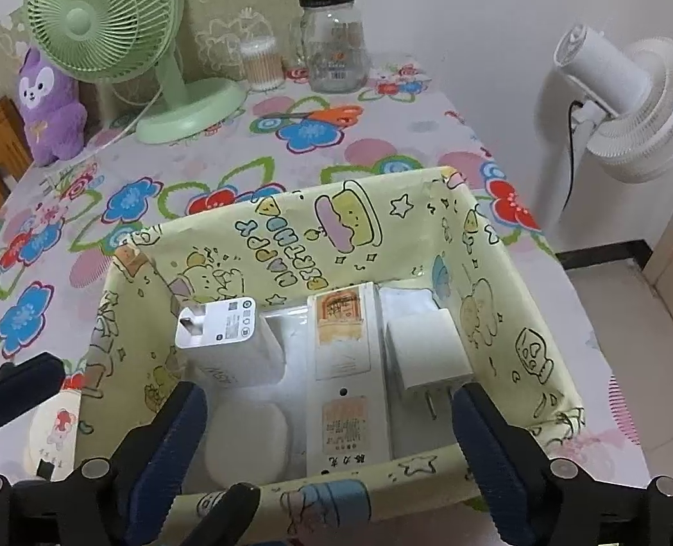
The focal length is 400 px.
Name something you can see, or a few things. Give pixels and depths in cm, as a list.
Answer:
- white oval case [245, 439]: 19.4 cm
- flowered worktop [216, 167]: 41.4 cm
- large white charger [229, 340]: 19.2 cm
- smaller white plug adapter [425, 353]: 20.8 cm
- yellow cartoon-print box [364, 225]: 21.9 cm
- long white power strip [348, 379]: 20.6 cm

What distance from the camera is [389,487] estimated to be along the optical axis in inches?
4.24

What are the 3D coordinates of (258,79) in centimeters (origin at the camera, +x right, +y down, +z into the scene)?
(-11.4, -28.8, 53.0)

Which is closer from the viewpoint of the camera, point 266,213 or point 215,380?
point 266,213

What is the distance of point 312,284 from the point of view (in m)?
0.244

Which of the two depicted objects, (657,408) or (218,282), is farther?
(657,408)

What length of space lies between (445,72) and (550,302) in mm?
527

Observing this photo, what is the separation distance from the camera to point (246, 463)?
185mm

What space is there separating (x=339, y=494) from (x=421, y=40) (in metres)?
0.669

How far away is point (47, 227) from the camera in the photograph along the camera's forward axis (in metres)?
0.403

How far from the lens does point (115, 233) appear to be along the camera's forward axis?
36.5cm

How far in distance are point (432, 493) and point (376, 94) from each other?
485 millimetres

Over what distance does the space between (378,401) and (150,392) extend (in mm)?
119

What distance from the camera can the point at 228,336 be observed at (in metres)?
0.194

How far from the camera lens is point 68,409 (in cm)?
22.9

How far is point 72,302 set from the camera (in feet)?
1.017

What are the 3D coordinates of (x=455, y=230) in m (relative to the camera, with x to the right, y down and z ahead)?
(0.063, -0.023, 0.201)

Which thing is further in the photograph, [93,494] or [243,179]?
[243,179]
